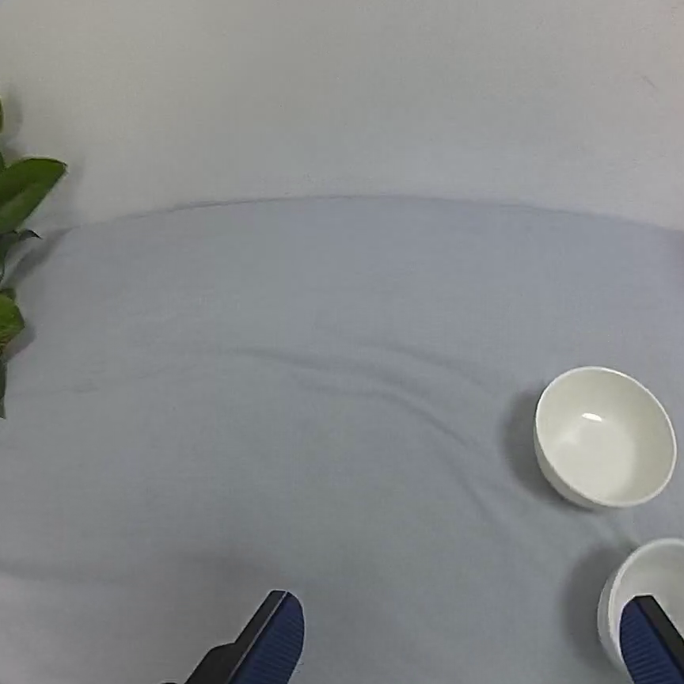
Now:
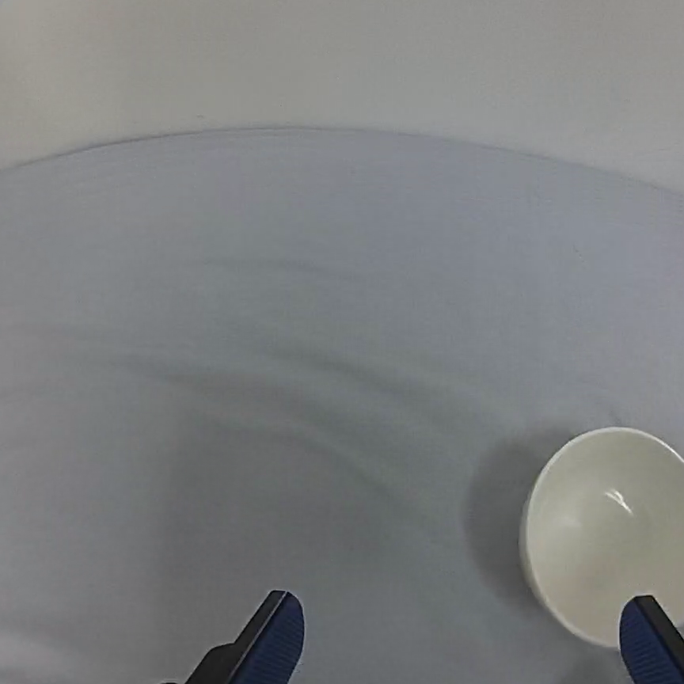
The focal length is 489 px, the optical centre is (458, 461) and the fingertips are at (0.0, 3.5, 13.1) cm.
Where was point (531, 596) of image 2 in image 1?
[548, 489]
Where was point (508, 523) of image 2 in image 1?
[525, 439]
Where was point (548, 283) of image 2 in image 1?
[540, 289]
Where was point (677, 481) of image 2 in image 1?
[644, 405]
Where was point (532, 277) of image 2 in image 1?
[528, 285]
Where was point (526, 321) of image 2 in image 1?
[526, 314]
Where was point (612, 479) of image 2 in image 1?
[595, 404]
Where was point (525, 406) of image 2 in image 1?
[531, 368]
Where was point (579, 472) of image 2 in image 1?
[569, 398]
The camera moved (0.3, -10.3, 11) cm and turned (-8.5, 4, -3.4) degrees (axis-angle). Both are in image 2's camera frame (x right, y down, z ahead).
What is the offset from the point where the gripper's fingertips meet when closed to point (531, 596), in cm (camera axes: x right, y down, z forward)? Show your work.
Same point in image 1: (548, 489)
Lens distortion: small
Corrected for the turn = (548, 489) rotated by (8.5, -4, 3.4) degrees = (514, 421)
Disparity in y = 421 - 596 = -175 px
Pixels from centre = 421 - 461 = -40 px
Depth = (focal length × move down - pixels from centre × move ahead) / disparity = (489 × (-10.3) - (-40) × 11) / (-175) = (-5036.7 - (-440)) / (-175) = -4596.7 / (-175) = 26.3 cm
Right of the camera ≈ 4.1 cm
Down from the camera ≈ 7.5 cm
Offset = (right, down, depth) - fingertips = (4.1, 7.5, 26.3) - (0.0, 3.5, 13.1) = (4.1, 4.0, 13.2) cm
Between the fingers? no
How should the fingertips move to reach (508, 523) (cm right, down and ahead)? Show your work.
Same point in image 1: (525, 439)
Lens distortion: small
Corrected for the turn = (525, 439) rotated by (8.5, -4, 3.4) degrees = (495, 369)
Disparity in y = 369 - 523 = -154 px
Pixels from centre = 369 - 461 = -92 px
Depth = (focal length × move down - pixels from centre × move ahead) / disparity = (489 × (-10.3) - (-92) × 11) / (-154) = (-5036.7 - (-1012)) / (-154) = -4024.7 / (-154) = 26.1 cm
Right of the camera = (x - centre x) × depth / focal length = (508 - 458) × 26.1 / 489 = 2.7 cm
Down from the camera = (y - centre y) × depth / focal length = (523 - 461) × 26.1 / 489 = 3.3 cm
Offset = (right, down, depth) - fingertips = (2.7, 3.3, 26.1) - (0.0, 3.5, 13.1) = (2.7, -0.2, 13.0) cm
Between the fingers? no
